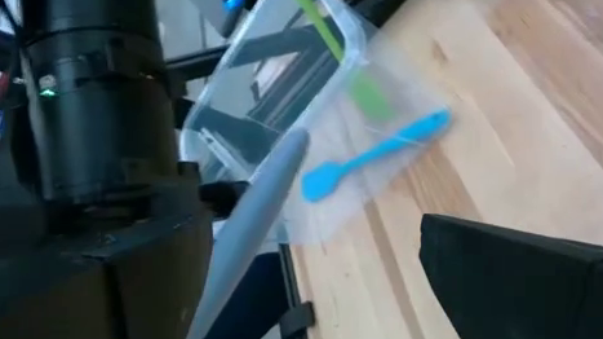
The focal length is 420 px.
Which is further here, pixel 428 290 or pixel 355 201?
pixel 355 201

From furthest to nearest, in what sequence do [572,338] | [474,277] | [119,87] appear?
[119,87] → [474,277] → [572,338]

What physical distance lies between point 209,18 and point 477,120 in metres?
0.572

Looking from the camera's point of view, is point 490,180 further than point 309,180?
No

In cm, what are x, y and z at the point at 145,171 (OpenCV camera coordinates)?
(-5.9, 0.1, 15.4)

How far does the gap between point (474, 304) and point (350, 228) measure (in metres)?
0.367

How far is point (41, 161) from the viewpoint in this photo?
0.513 ft

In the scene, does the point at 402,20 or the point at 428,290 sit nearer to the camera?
the point at 428,290

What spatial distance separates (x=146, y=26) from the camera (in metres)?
0.166

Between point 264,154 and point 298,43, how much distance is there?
6.64 inches

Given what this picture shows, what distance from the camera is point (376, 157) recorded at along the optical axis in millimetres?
401

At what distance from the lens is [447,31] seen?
422mm

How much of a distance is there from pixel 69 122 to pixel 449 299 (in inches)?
5.51

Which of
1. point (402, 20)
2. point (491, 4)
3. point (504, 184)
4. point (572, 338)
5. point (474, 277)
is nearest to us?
point (572, 338)

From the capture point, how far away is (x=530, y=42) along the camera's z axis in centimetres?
35.1

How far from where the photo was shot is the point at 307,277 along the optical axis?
493 millimetres

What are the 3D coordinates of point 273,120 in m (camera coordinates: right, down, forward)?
(-0.038, -0.064, 0.549)

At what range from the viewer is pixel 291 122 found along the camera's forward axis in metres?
0.559

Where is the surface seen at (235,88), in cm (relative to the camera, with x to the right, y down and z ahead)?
(-7.9, -9.7, 49.5)

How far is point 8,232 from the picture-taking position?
0.095 metres

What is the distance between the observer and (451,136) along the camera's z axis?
1.271 feet

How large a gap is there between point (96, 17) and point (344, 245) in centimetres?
35.7

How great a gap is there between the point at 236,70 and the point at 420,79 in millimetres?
202
